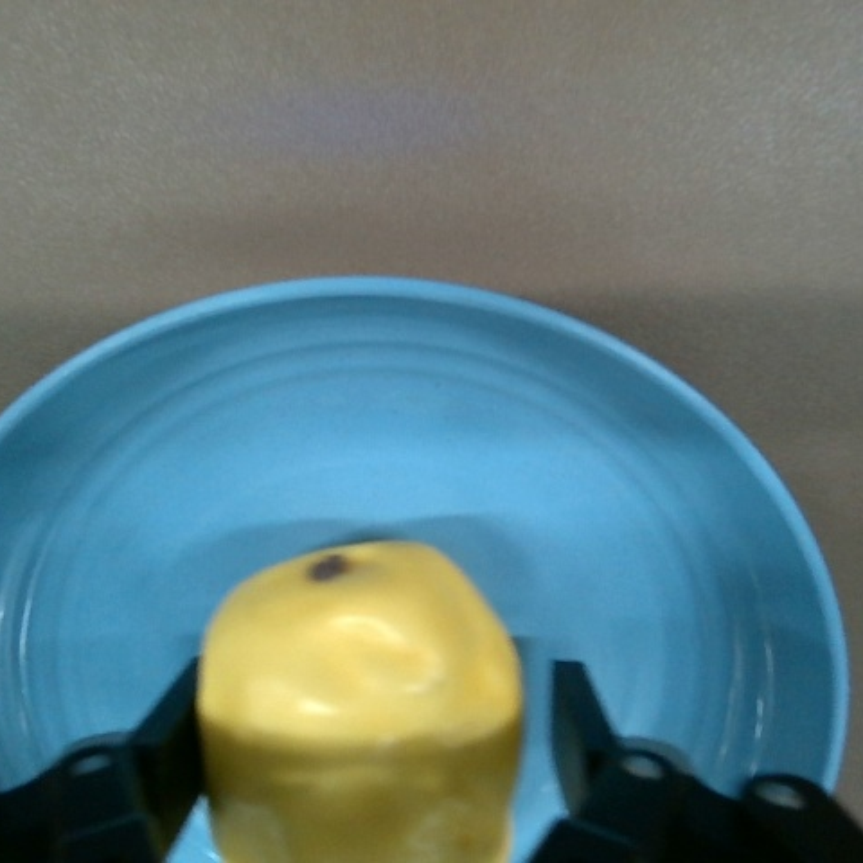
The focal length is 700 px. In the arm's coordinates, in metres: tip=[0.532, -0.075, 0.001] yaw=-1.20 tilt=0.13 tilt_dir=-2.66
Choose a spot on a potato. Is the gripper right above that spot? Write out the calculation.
Potato: pixel (362, 691)
Where the gripper would land: (393, 687)
Error right in the picture ≈ -0.004 m
Error up in the picture ≈ 0.025 m
Picture right, in the arm's axes = (cos(yaw), sin(yaw)) = (cos(-1.20), sin(-1.20)) = (0.362, -0.932)
Picture up, in the arm's axes = (-sin(yaw), cos(yaw)) = (0.932, 0.362)
Move = error right * picture right + error up * picture up = -0.004 * (0.362, -0.932) + 0.025 * (0.932, 0.362) = (0.022, 0.013) m
New position = tip + move = (0.532, -0.075) + (0.022, 0.013) = (0.554, -0.062) m
Distance to move = sqrt(0.022^2 + 0.013^2) = 0.026 m
Lined up (within 0.02 m)? 0.026 >= 0.02, so no
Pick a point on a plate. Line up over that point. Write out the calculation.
Plate: pixel (400, 394)
Where the gripper would land: (393, 687)
Error right in the picture ≈ 0.002 m
Error up in the picture ≈ 0.070 m
Picture right, in the arm's axes = (cos(yaw), sin(yaw)) = (cos(-1.20), sin(-1.20)) = (0.362, -0.932)
Picture up, in the arm's axes = (-sin(yaw), cos(yaw)) = (0.932, 0.362)
Move = error right * picture right + error up * picture up = 0.002 * (0.362, -0.932) + 0.070 * (0.932, 0.362) = (0.066, 0.023) m
New position = tip + move = (0.532, -0.075) + (0.066, 0.023) = (0.598, -0.052) m
Distance to move = sqrt(0.066^2 + 0.023^2) = 0.070 m
Lined up to begin with (within 0.02 m)? 0.070 >= 0.02, so no
